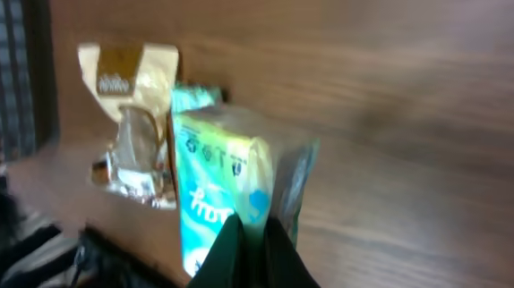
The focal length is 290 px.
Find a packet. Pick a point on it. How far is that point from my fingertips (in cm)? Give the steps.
Where the fingertips would meet: at (261, 231), depth ≈ 9.5 cm
Packet: at (130, 72), depth ≈ 34.9 cm
Ahead = object depth − fingertip depth = 34.9 − 9.5 = 25.4 cm
Right of the fingertips ≈ -15.9 cm
Down from the fingertips ≈ -9.8 cm
Total distance = √(ahead² + right² + down²) = √(25.4² + (-15.9)² + (-9.8)²) = 31.5 cm
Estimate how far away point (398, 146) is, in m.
0.245
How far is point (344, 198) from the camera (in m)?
0.279
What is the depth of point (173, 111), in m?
0.340
